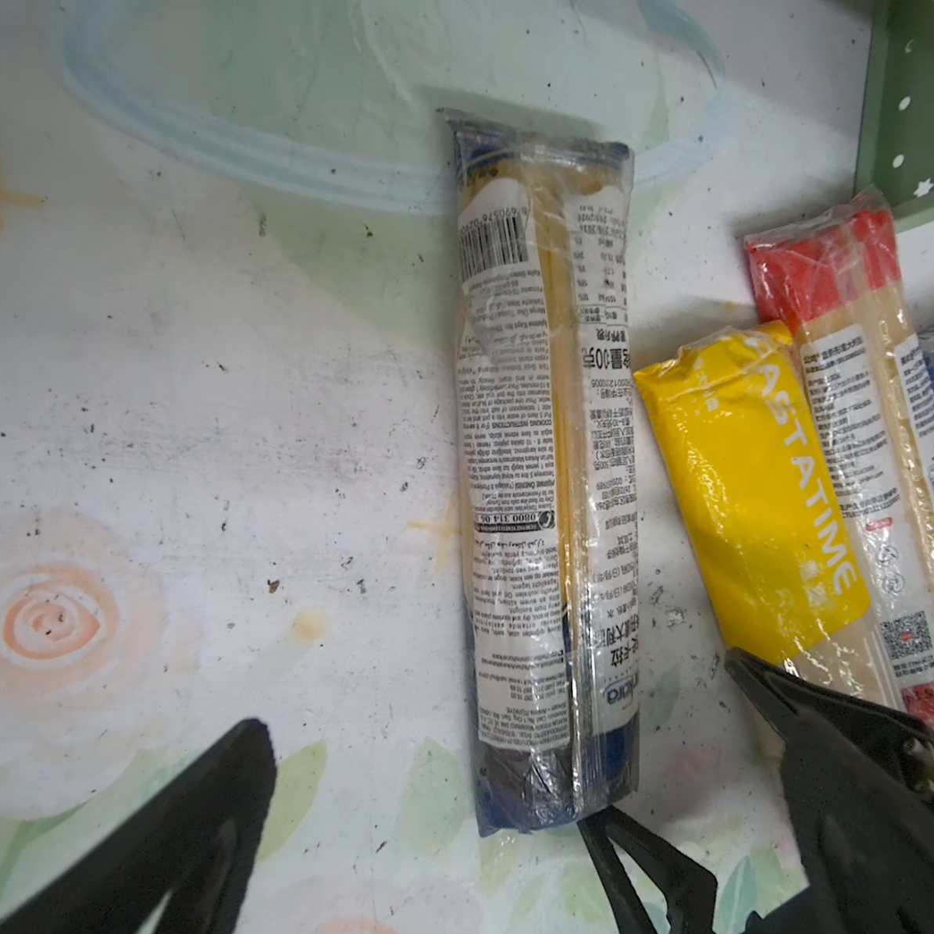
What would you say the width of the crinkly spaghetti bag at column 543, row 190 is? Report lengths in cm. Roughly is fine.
Around 7cm, I'd say.

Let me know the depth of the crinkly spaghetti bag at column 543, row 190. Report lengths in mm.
Maybe 206mm.

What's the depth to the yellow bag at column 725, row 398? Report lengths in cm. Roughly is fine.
Somewhere near 24cm.

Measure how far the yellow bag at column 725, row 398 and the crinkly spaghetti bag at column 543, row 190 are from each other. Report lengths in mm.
Estimated: 115mm.

